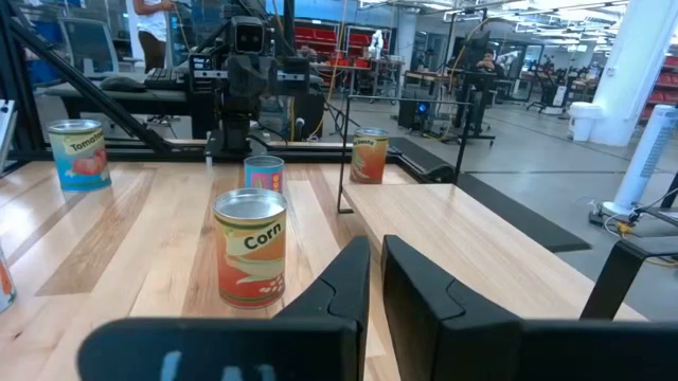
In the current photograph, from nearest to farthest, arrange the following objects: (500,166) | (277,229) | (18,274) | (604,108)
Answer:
(277,229)
(18,274)
(500,166)
(604,108)

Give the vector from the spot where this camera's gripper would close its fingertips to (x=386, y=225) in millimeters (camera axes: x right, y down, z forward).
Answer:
(42, 22, 310)

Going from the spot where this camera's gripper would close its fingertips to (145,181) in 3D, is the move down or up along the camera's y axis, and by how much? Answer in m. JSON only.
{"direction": "up", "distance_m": 0.038}

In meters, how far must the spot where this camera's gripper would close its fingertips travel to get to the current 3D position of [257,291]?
0.24

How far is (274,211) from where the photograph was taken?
309 mm

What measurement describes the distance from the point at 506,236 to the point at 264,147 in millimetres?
532

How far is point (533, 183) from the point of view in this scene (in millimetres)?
3361

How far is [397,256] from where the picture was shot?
8.6cm

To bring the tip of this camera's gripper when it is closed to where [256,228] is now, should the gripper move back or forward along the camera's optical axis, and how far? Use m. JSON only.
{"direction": "forward", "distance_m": 0.188}

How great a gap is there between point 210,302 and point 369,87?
499.2 centimetres

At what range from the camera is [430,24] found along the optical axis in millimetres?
4755

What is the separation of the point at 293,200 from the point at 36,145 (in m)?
0.49

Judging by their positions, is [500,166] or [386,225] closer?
[386,225]

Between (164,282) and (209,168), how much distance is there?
358 mm

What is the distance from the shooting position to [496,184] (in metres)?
3.24

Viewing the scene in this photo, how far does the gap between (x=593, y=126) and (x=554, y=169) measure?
1499 millimetres

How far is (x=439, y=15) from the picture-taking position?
468.8 cm

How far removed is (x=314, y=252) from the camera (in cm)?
43.3

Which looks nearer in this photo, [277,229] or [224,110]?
[277,229]

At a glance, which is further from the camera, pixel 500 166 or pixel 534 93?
pixel 534 93

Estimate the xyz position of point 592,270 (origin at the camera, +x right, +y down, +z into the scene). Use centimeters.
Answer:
(144.7, 45.0, 196.5)

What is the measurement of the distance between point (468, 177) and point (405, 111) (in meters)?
1.95

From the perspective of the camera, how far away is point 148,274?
36.3 centimetres

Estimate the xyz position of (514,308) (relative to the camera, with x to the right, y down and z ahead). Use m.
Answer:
(0.148, 0.100, 0.295)

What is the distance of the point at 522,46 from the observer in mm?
4833

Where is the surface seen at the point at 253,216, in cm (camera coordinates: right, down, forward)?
(-7.8, 2.1, 29.9)

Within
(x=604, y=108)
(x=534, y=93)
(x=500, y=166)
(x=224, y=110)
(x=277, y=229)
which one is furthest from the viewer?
(x=534, y=93)
